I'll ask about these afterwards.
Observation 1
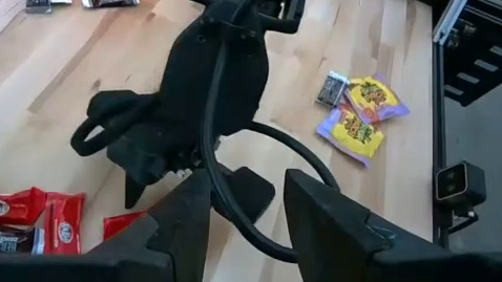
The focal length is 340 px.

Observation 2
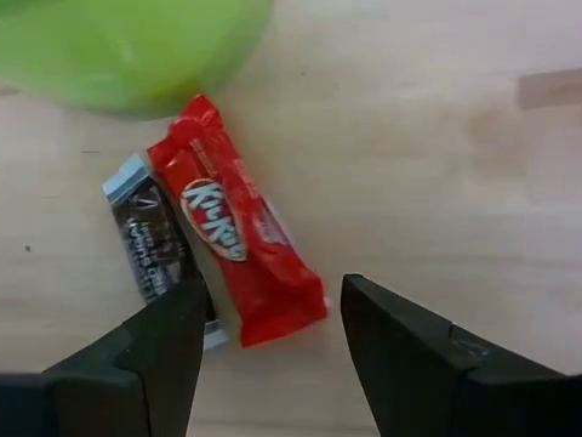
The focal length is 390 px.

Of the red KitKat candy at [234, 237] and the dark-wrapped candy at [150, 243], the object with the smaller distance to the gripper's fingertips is the red KitKat candy.
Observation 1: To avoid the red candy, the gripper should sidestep right.
